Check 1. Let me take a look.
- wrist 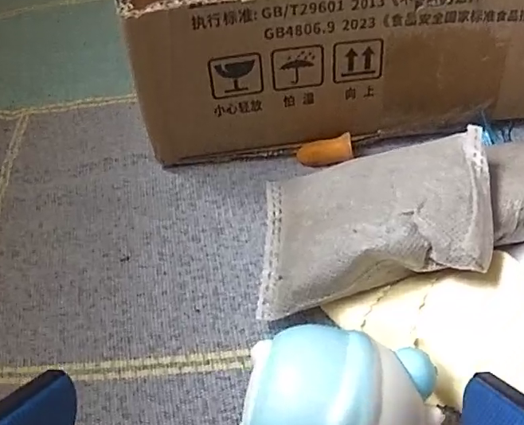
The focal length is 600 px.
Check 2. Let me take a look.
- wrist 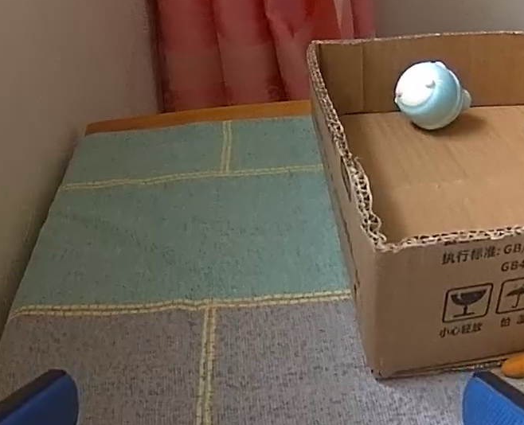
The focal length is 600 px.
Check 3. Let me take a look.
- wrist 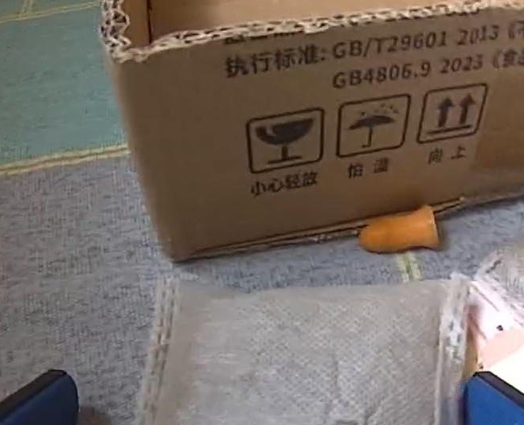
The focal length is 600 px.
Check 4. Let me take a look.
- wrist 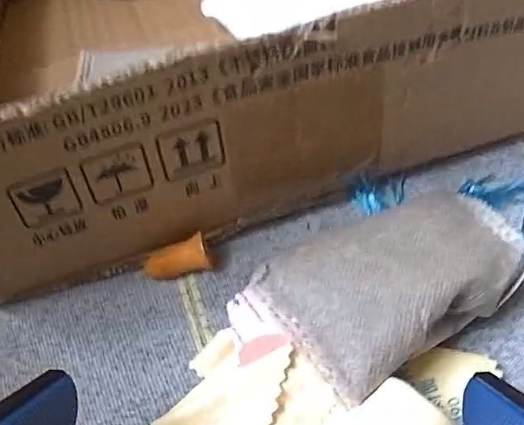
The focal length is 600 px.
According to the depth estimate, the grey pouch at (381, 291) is 17.2 centimetres from the camera.
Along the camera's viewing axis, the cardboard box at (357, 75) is 18.5 centimetres out.
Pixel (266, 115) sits 18.4 centimetres from the camera.
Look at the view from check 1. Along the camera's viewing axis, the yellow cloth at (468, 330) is 16.7 centimetres out.
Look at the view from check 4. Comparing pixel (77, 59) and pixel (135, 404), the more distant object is pixel (77, 59).
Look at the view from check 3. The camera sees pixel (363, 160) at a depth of 16.5 centimetres.
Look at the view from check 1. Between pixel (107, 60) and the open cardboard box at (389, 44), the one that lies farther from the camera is pixel (107, 60).
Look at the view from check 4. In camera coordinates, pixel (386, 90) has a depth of 19.3 centimetres.
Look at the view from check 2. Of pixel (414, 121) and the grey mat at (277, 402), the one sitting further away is pixel (414, 121).
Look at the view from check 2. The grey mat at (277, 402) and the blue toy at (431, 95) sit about 23.8 centimetres from each other.
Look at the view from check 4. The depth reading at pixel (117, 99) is 16.0 centimetres.
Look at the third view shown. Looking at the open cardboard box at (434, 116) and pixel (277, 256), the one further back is pixel (277, 256).
